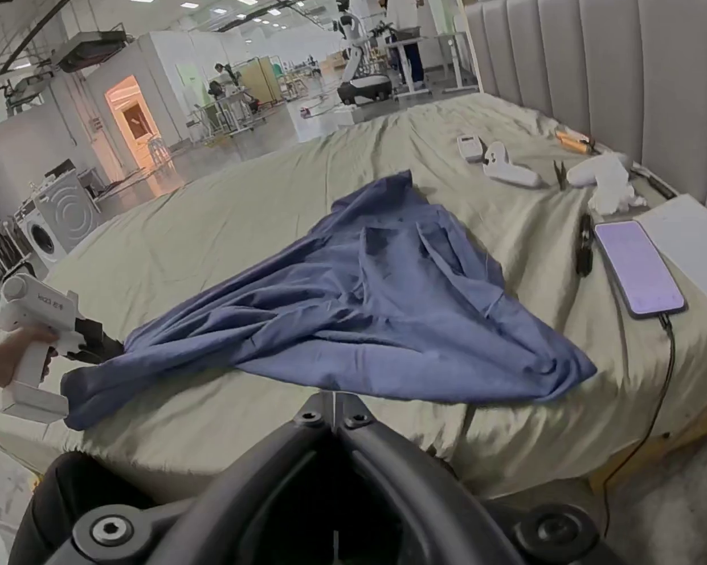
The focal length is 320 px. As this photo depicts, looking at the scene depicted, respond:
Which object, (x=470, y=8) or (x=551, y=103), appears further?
(x=470, y=8)

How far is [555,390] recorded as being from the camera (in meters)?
0.226

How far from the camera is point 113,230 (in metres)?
1.065

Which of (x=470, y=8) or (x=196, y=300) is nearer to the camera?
(x=196, y=300)

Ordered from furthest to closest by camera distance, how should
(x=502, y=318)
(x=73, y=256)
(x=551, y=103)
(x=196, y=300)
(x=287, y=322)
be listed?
1. (x=73, y=256)
2. (x=551, y=103)
3. (x=196, y=300)
4. (x=287, y=322)
5. (x=502, y=318)

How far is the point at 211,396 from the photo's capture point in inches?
13.30

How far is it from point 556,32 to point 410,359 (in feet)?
2.446

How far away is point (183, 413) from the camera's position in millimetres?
325

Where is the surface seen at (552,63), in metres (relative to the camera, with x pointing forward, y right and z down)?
(0.542, 0.474, -0.494)

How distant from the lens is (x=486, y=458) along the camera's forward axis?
24.5cm

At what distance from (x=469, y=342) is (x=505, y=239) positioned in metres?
0.195

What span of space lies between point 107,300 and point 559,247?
0.865 m

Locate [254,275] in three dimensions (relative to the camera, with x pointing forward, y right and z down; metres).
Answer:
(0.491, -0.155, -0.010)

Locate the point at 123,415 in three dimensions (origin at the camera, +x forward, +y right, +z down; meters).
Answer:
(0.336, -0.301, 0.184)

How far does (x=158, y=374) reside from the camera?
37.2cm

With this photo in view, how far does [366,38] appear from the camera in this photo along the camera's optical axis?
129.96 inches

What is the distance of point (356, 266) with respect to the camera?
1.442 feet

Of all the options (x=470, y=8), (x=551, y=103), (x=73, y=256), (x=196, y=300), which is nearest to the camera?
(x=196, y=300)

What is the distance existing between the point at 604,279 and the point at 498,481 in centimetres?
24.9

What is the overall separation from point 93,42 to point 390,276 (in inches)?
297.00

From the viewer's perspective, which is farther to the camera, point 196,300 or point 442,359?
point 196,300

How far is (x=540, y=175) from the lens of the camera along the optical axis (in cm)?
49.7

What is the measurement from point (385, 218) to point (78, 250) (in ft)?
4.533
